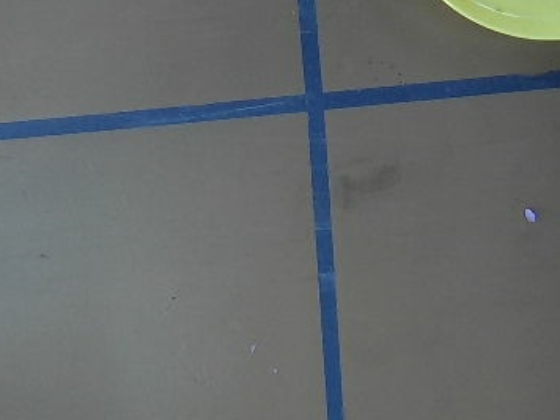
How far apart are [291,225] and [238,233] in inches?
1.26

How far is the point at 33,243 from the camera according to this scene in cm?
43.0

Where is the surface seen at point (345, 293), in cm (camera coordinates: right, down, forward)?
(3.9, 5.0, 44.2)

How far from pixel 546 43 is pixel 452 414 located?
0.229 meters

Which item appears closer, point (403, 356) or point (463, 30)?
point (463, 30)

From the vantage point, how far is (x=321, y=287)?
0.441 metres

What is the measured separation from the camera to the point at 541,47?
418 millimetres

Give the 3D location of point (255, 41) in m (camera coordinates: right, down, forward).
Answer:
(-0.014, -0.096, 0.411)

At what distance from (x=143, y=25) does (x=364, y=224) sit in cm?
17.2

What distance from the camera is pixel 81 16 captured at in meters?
0.405

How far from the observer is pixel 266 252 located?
1.430 feet

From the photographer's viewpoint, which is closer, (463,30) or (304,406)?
(463,30)

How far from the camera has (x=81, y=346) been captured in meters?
0.444

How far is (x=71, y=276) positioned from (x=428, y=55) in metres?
0.247

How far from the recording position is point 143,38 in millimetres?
409

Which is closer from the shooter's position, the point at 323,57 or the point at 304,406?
the point at 323,57

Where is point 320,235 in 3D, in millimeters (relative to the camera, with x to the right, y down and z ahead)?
(24, 15, 435)

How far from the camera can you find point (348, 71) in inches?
16.41

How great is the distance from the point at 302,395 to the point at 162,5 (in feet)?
0.816

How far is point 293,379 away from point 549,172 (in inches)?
7.72

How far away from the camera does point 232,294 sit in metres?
0.440
